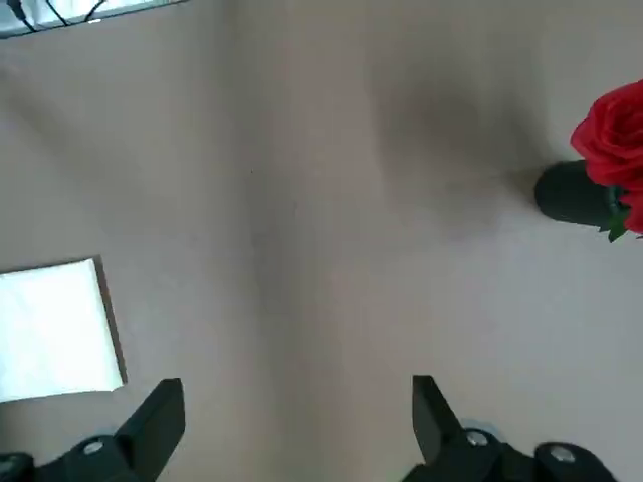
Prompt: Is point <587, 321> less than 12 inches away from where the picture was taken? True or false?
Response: false

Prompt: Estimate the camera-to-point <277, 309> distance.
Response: 27.7 inches

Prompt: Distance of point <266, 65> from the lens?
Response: 25.8 inches

